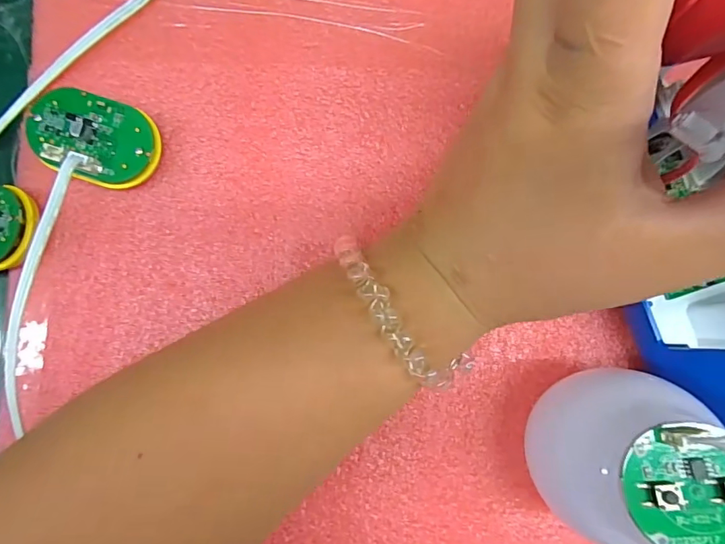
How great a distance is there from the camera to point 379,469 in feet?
0.60

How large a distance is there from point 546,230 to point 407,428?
107 millimetres

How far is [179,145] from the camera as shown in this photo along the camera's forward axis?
0.18 meters

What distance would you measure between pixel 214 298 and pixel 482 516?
5.68 inches

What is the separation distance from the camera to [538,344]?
0.647ft

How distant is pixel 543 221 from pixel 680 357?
10.0 cm

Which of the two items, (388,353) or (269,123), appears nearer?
(388,353)

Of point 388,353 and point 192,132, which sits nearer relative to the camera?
point 388,353

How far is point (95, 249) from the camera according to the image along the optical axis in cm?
17.3

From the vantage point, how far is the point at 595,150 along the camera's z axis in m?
0.11

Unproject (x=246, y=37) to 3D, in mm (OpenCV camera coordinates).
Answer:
(-54, -107, 194)

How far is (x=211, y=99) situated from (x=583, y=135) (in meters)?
0.15

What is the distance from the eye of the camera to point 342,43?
0.651 feet

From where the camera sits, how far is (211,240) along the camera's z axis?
0.18m

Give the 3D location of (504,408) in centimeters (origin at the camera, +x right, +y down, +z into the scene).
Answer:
(5.9, 5.8, 19.2)

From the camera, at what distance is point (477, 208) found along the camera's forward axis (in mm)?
128

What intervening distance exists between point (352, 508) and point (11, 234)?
0.586 ft

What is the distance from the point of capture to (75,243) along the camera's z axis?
0.565 feet

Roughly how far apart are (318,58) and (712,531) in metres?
0.21

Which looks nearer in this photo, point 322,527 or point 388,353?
point 388,353

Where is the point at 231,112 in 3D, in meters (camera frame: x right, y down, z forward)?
(-0.059, -0.071, 0.189)
